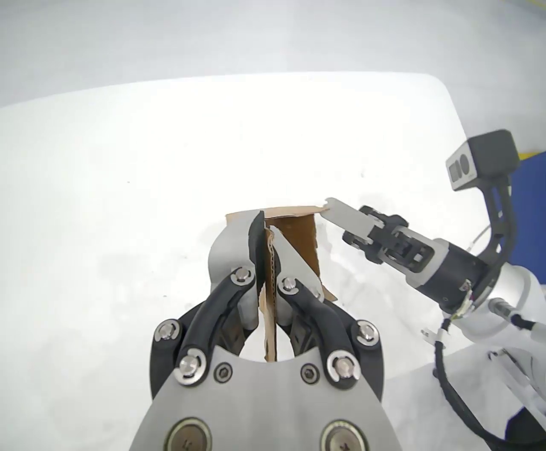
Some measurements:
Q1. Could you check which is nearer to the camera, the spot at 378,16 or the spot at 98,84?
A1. The spot at 98,84.

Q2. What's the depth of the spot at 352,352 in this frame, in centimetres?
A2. 6.5 centimetres.

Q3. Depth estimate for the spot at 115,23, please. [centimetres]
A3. 104.1 centimetres.

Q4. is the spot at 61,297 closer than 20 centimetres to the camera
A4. No.

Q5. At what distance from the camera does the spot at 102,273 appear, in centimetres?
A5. 29.7 centimetres.

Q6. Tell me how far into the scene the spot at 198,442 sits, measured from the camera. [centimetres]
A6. 4.5 centimetres.

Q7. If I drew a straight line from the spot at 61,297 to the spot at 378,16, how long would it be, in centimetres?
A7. 230.8 centimetres.

